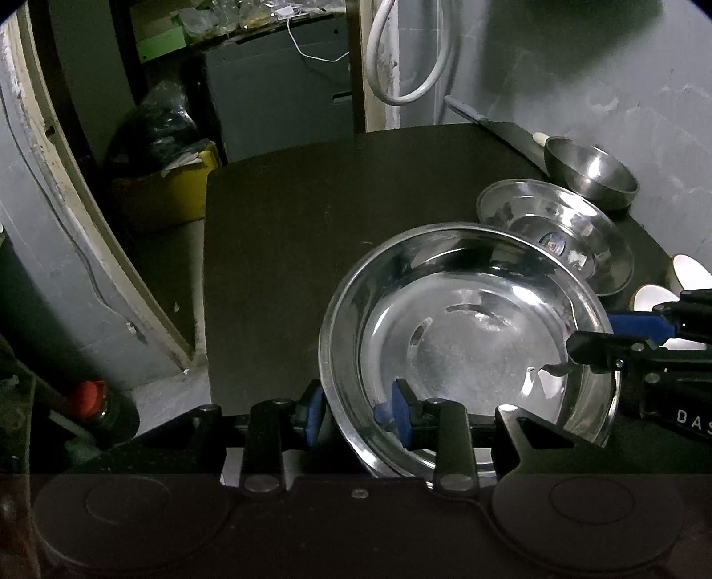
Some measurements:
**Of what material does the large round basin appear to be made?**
Shiny metal, likely stainless steel

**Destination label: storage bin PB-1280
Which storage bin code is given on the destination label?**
The destination label gives the storage bin code PB-1280.

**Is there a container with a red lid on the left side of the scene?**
Yes, there is.

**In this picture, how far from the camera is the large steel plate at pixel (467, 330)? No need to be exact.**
19 cm

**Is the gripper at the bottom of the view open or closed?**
The gripper is open, with its two fingers apart.

